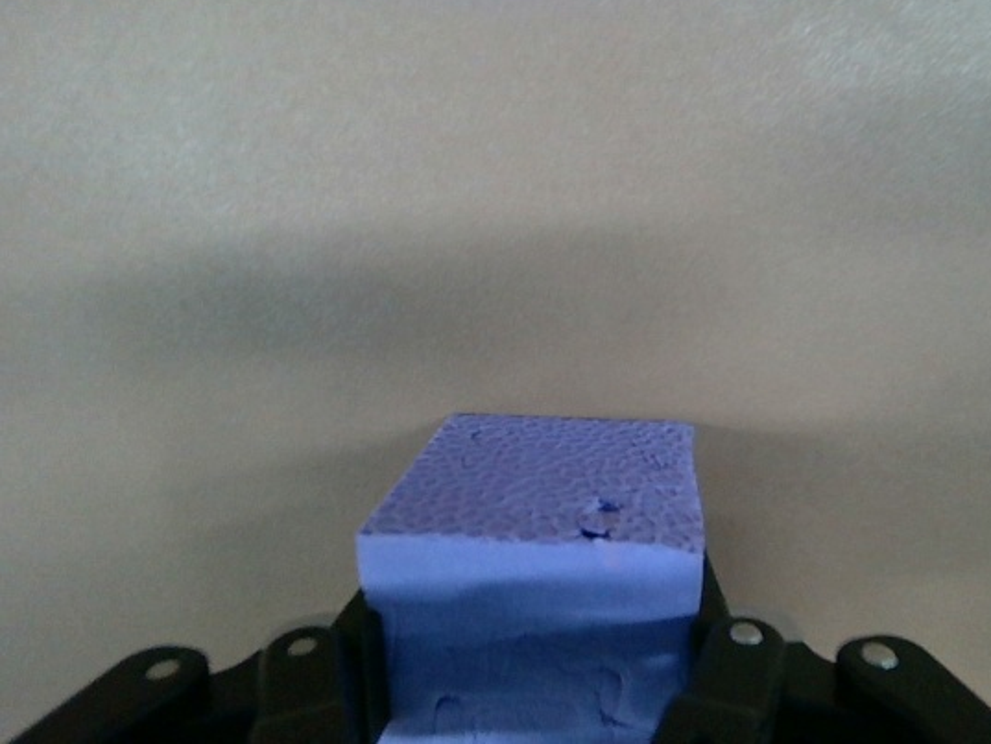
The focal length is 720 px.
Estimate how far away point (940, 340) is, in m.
0.161
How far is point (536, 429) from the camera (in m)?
0.164
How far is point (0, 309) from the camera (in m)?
0.182
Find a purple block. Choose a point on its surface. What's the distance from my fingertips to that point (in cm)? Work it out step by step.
Where the fingertips would meet: pixel (548, 563), depth ≈ 16.4 cm
Purple block: pixel (530, 558), depth ≈ 11.2 cm
Forward = object depth - fingertip depth = 11.2 - 16.4 = -5.2 cm
Right of the fingertips ≈ 0.1 cm
Down from the fingertips ≈ -2.0 cm
Distance = sqrt(forward^2 + right^2 + down^2) = sqrt((-5.2)^2 + 0.1^2 + (-2.0)^2) = 5.6 cm
